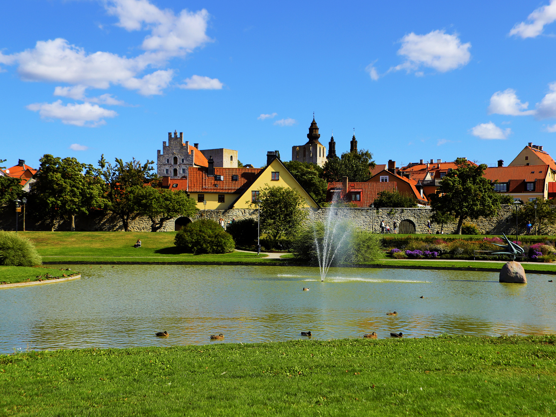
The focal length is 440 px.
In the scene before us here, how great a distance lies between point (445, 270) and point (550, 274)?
5457 mm

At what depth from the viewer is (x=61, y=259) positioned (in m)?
31.1

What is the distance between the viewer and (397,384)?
646 centimetres

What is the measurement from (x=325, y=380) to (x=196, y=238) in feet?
106

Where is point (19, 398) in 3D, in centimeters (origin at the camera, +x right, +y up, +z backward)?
(-353, -258, -603)

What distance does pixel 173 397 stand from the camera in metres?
6.05

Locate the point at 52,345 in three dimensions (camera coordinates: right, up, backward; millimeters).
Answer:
(-5046, -3070, -9896)

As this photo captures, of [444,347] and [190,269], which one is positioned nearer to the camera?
[444,347]

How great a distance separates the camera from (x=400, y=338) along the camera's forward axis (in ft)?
33.4

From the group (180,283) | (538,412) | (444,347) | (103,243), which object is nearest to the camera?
(538,412)

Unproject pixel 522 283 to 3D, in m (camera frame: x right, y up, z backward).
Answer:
(11.44, -3.53, -20.61)

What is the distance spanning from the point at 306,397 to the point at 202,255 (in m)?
31.2

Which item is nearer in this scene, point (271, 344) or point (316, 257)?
point (271, 344)

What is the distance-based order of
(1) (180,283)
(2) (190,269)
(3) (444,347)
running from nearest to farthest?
(3) (444,347) → (1) (180,283) → (2) (190,269)

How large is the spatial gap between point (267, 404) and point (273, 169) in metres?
52.9

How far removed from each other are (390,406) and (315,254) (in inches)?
970

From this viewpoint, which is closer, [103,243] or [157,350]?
[157,350]

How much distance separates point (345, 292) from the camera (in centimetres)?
1788

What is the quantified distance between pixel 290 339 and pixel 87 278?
15176mm

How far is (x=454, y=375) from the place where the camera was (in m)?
6.91

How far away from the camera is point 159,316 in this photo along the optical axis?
13.1m

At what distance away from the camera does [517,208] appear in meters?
51.2

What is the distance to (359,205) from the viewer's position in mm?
66343
